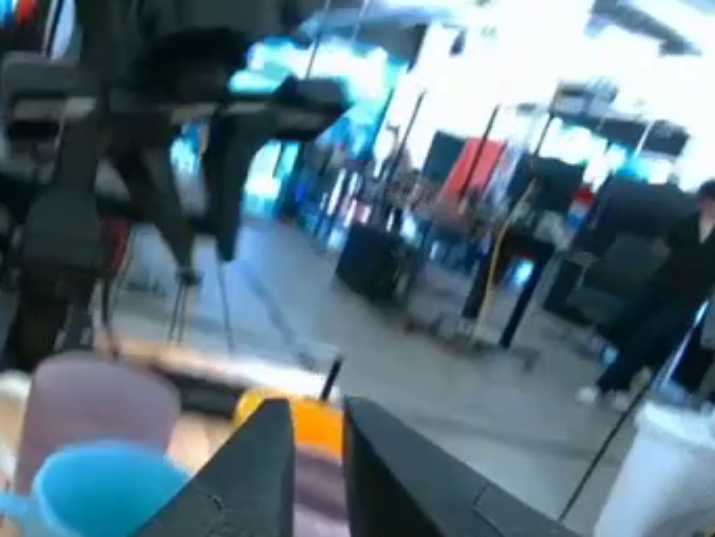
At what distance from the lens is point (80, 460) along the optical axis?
0.32 meters

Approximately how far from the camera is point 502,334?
500.5cm

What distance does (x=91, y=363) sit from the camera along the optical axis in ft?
1.32

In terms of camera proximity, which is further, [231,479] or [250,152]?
[250,152]

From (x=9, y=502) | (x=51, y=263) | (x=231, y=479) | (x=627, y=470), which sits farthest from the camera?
(x=627, y=470)

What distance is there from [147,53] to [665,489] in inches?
107.17

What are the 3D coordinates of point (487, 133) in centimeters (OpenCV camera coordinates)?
(94.5, -100.4, 534.6)

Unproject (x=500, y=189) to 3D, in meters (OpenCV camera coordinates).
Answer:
(0.967, -0.539, 4.966)

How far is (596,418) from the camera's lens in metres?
4.49

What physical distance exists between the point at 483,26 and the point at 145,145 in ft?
17.86

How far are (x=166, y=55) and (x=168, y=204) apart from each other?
7.1 cm

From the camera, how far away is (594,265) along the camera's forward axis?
5.17m

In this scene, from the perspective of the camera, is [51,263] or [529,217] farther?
[529,217]

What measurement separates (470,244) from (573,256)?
0.76 meters

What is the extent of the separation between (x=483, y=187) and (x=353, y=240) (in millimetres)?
986

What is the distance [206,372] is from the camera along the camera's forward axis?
79.6cm

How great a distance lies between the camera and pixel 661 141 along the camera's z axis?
205.87 inches

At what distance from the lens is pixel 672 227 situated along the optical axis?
4.96 m

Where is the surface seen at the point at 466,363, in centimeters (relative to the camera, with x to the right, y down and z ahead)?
(69.6, 63.2, 458.3)

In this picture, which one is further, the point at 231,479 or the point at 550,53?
the point at 550,53

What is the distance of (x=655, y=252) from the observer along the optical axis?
5.00 m

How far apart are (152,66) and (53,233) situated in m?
0.33

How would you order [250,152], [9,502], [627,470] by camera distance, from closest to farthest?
[9,502]
[250,152]
[627,470]
